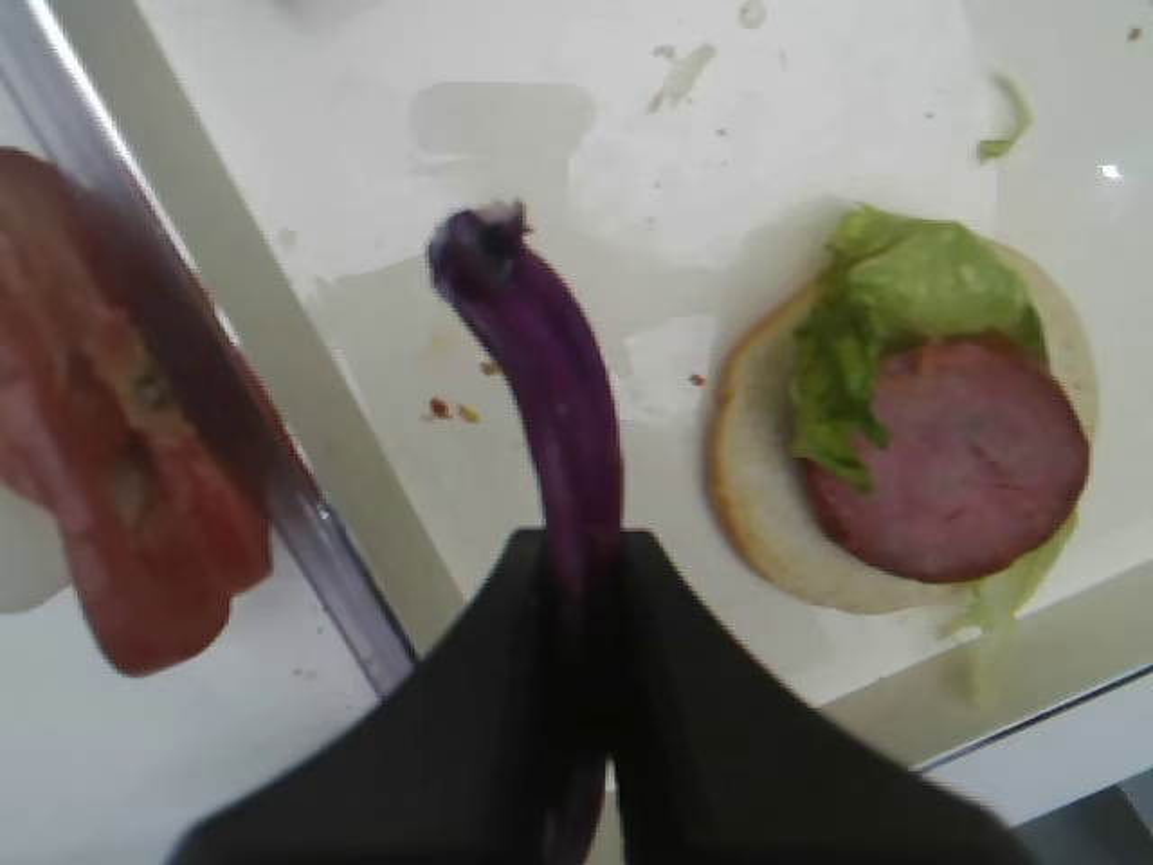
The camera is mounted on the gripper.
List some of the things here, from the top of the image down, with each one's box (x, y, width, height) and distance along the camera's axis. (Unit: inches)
1. white tray: [113, 0, 1040, 764]; 7.8 in
2. white tray: [0, 2, 407, 863]; 9.1 in
3. green lettuce leaf: [978, 76, 54, 86]; 7.9 in
4. green lettuce leaf: [791, 205, 254, 285]; 6.6 in
5. red tomato slice: [0, 238, 231, 436]; 6.5 in
6. bread slice: [708, 243, 389, 372]; 8.2 in
7. ham slice: [803, 339, 287, 245]; 7.6 in
8. red tomato slice: [150, 438, 122, 155]; 6.2 in
9. green lettuce leaf: [951, 514, 125, 192]; 8.4 in

